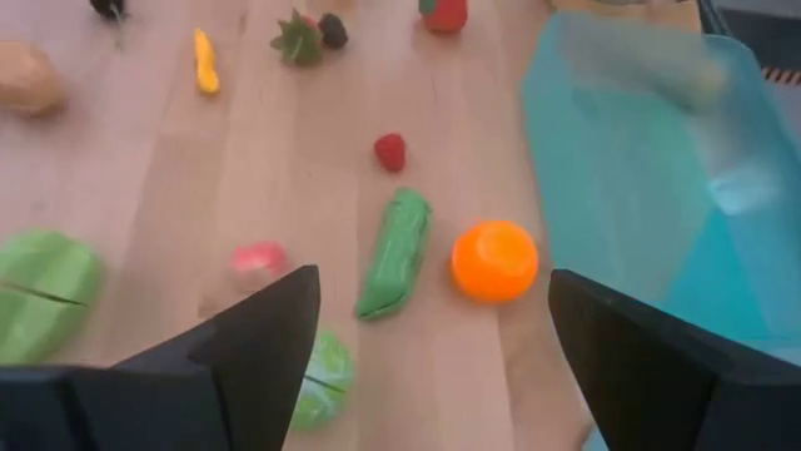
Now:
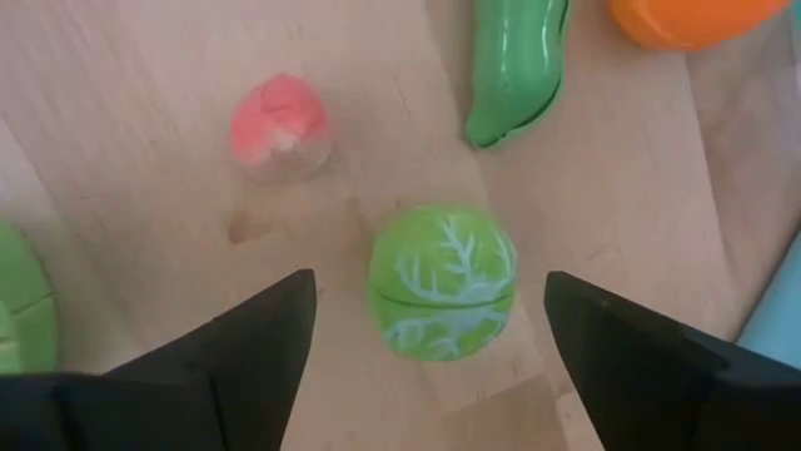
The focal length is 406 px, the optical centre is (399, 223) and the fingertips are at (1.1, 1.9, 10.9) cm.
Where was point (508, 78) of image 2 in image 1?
[380, 279]
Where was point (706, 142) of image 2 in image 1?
[507, 368]
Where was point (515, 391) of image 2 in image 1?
out of view
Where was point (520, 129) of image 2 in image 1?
[380, 311]
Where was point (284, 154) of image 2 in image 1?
[255, 270]
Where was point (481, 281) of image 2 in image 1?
[321, 367]
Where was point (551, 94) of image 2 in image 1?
[399, 296]
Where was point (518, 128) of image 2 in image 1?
[379, 310]
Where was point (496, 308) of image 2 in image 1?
[326, 392]
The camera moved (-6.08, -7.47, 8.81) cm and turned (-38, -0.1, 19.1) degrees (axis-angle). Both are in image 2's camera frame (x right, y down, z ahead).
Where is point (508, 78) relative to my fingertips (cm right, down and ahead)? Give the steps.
Same point in image 1: (380, 279)
Lens distortion: small
Corrected for the turn = (380, 279) rotated by (38, 0.1, -19.1) degrees = (350, -3)
Shift in x = 350 - 508 = -158 px
Pixels from centre = 350 - 399 = -49 px
Depth = (focal length * move right - pixels from centre * move ahead) / shift = (406 * (-6.08) - (-49) * 8.81) / (-158) = (-2468.48 - (-431.69)) / (-158) = -2036.79 / (-158) = 12.9 cm
Right of the camera = (x - centre x) * depth / focal length = (508 - 399) * 12.9 / 406 = 3.5 cm
Down from the camera = (y - centre y) * depth / focal length = (78 - 223) * 12.9 / 406 = -4.6 cm
From the fingertips = (right, down, depth) - fingertips = (3.5, -4.6, 12.9) - (1.1, 1.9, 10.9) = (2.4, -6.5, 2.0) cm
If I closed now, would that point be between the fingertips? no
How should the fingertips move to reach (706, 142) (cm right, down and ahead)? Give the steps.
Same point in image 1: (507, 368)
Lens distortion: small
Corrected for the turn = (507, 368) rotated by (38, 0.1, -19.1) degrees = (506, 48)
Shift in x = 506 - 706 = -200 px
Pixels from centre = 506 - 399 = 107 px
Depth = (focal length * move right - pixels from centre * move ahead) / shift = (406 * (-6.08) - 107 * 8.81) / (-200) = (-2468.48 - 942.67) / (-200) = -3411.15 / (-200) = 17.1 cm
Right of the camera ≈ 13.1 cm
Down from the camera ≈ -3.5 cm
From the fingertips = (right, down, depth) - fingertips = (13.1, -3.5, 17.1) - (1.1, 1.9, 10.9) = (12.0, -5.4, 6.2) cm
If I closed now, would that point be between the fingertips? no
